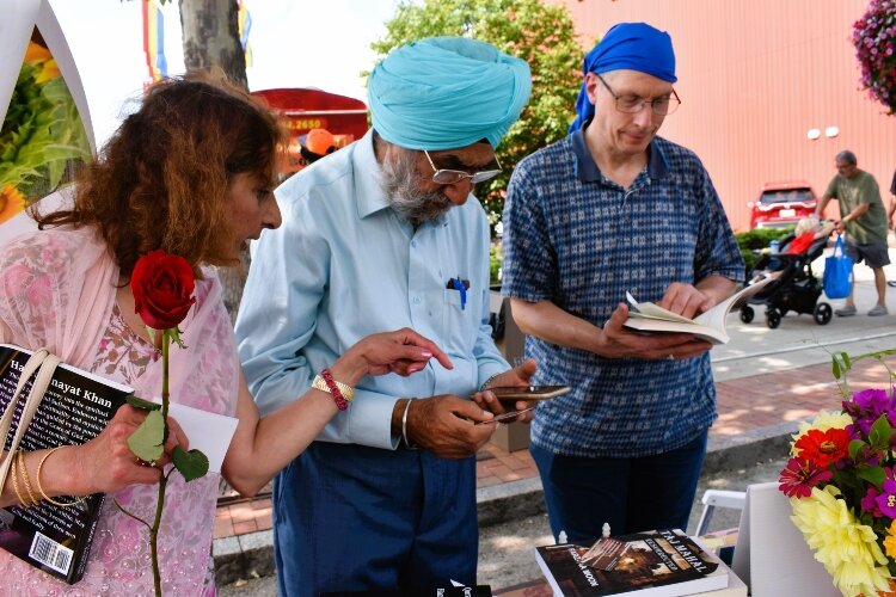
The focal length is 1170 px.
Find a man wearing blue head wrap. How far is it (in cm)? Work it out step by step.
Location: (584, 284)
Edge pixels: (617, 531), (624, 23)
Size in the image = sqrt((624 - 617)^2 + (531 - 23)^2) = 508 px
Real size ≈ 92.6 cm
Depth = focal length * real size / size in the image = 1170 * 92.6 / 508 = 213.3 cm
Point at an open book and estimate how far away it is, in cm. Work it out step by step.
Location: (695, 325)
Edge pixels: (625, 325), (774, 278)
Size in the image = sqrt((774 - 625)^2 + (325 - 278)^2) = 156 px
Real size ≈ 25.2 cm
Depth = focal length * real size / size in the image = 1170 * 25.2 / 156 = 189.0 cm
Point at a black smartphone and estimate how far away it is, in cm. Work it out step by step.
Location: (529, 392)
Edge pixels: (488, 391), (571, 391)
Size in the image = 571 - 488 = 83 px
Real size ≈ 13.0 cm
Depth = focal length * real size / size in the image = 1170 * 13.0 / 83 = 183.3 cm
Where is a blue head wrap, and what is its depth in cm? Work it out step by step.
Location: (447, 93)
Edge pixels: (368, 102), (531, 85)
Size in the image = sqrt((531 - 368)^2 + (102 - 85)^2) = 164 px
Real size ≈ 25.3 cm
Depth = focal length * real size / size in the image = 1170 * 25.3 / 164 = 180.5 cm
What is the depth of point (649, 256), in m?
2.108
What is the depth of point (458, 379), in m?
1.916
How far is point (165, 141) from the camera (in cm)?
152.1
